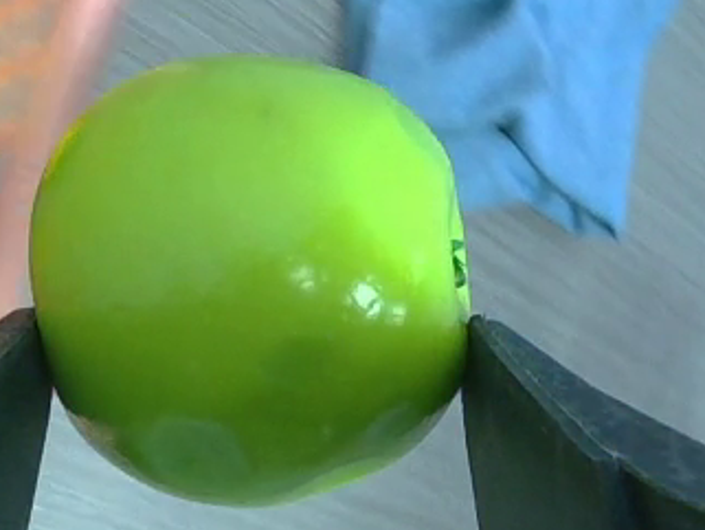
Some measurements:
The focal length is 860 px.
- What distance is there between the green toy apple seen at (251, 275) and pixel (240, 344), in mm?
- 10 mm
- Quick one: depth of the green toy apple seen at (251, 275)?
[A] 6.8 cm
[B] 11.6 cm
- B
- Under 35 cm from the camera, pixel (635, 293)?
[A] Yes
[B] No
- B
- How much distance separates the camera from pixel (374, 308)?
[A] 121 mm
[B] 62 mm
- A
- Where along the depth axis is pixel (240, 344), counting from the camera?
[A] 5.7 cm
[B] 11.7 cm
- B
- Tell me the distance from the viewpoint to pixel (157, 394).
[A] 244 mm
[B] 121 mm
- B
